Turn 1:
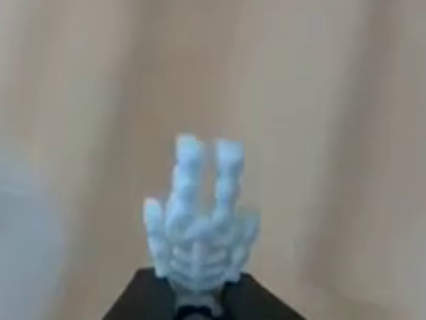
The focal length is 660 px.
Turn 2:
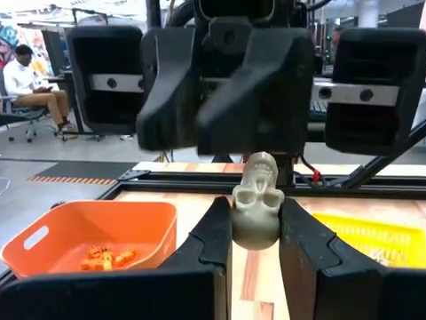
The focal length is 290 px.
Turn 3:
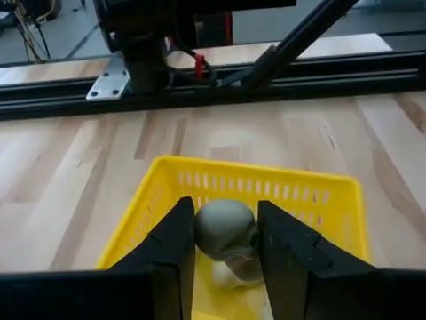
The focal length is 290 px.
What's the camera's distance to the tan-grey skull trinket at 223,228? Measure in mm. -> About 93 millimetres
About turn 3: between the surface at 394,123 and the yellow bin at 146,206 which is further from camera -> The surface at 394,123
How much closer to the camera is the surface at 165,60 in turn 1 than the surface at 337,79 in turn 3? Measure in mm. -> 69 millimetres
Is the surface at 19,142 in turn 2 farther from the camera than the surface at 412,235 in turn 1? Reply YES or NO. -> YES
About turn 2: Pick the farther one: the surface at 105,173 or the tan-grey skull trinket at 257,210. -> The surface at 105,173
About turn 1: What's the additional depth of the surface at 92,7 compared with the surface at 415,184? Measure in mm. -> About 41 millimetres
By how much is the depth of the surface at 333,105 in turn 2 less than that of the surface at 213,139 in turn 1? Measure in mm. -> 132 millimetres
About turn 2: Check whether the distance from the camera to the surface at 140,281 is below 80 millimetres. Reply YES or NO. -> YES
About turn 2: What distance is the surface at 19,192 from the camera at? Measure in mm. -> About 2724 millimetres
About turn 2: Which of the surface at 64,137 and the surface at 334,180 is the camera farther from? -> The surface at 64,137
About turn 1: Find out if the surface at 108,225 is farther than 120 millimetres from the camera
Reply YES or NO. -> YES
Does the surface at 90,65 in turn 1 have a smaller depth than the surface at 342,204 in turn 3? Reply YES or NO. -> NO
